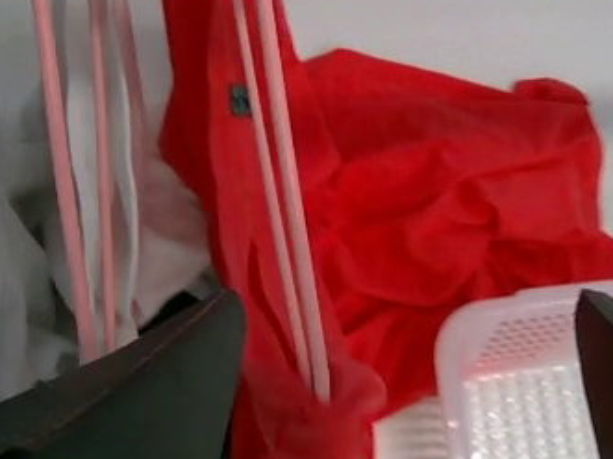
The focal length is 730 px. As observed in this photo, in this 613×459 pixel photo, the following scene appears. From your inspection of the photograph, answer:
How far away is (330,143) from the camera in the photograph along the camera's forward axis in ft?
1.905

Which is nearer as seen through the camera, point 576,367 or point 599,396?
point 599,396

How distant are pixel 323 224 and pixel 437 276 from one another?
0.096 meters

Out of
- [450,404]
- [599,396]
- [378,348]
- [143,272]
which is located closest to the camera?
[599,396]

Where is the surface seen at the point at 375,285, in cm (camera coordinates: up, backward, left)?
(-4.2, -54.6, -5.2)

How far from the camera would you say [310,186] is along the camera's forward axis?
1.850 feet

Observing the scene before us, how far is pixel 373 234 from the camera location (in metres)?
0.560

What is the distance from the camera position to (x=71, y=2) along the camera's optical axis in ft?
1.186

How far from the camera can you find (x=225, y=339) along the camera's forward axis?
142 mm

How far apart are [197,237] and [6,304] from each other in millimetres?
243

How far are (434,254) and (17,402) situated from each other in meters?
0.473

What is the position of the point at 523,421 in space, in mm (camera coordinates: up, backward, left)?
(-149, -547, -168)

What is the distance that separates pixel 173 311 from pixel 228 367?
37.6 cm

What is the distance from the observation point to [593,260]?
57.4 cm

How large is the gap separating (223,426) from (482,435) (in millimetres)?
442

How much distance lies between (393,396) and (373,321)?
57 millimetres

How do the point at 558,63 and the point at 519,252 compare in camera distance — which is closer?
the point at 519,252

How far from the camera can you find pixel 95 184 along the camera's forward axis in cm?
35.5

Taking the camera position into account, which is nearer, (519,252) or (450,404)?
(450,404)

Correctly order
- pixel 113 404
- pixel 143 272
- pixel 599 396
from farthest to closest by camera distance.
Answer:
pixel 143 272 → pixel 599 396 → pixel 113 404

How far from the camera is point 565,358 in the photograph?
55.1 centimetres

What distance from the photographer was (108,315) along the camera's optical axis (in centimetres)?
33.7

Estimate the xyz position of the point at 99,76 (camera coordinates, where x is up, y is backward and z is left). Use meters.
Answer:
(0.073, -0.362, 0.097)
